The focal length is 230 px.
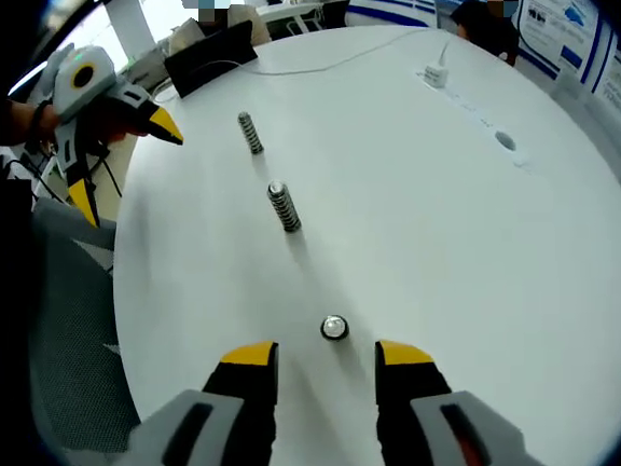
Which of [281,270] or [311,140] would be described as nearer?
[281,270]

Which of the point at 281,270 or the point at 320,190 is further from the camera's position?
the point at 320,190

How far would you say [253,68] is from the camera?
0.422 metres

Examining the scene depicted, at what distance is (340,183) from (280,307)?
0.131 meters

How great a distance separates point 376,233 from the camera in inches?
7.61

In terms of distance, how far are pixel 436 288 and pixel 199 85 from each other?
0.631 meters

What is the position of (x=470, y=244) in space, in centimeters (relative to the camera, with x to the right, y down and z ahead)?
(14.9, 1.0, 17.4)

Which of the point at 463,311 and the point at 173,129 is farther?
the point at 173,129

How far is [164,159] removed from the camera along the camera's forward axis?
12.07 inches

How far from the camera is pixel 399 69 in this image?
0.337 metres

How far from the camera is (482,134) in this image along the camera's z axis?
23.5 centimetres

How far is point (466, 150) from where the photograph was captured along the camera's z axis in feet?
0.735

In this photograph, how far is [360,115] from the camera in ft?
0.890

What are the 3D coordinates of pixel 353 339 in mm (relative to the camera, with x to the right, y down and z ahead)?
(31, 81, 157)

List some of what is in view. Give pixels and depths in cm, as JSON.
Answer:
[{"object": "spring", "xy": [286, 206], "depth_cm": 17.5}]

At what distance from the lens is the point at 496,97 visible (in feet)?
0.928

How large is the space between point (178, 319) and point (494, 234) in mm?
324

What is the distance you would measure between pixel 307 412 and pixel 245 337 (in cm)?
8.0
